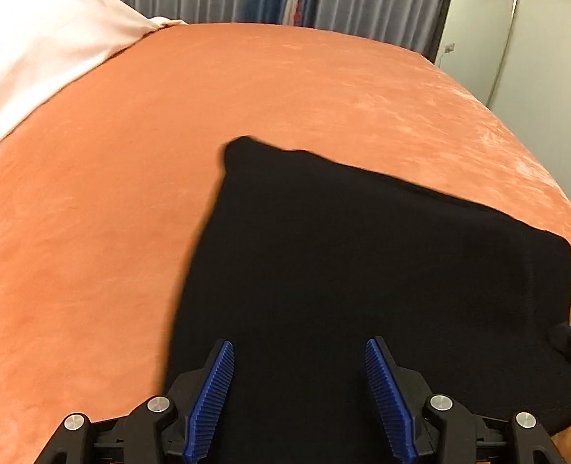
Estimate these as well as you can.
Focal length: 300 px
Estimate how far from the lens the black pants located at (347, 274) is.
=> Maybe 7.4 inches.
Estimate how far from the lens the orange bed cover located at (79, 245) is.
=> Maybe 8.2 inches.
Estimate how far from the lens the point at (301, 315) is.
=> Maybe 6.5 inches.
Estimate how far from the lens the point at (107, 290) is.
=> Maybe 7.1 inches.
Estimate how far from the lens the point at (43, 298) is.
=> Maybe 6.6 inches.
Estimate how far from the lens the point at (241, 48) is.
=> Maybe 27.2 inches.
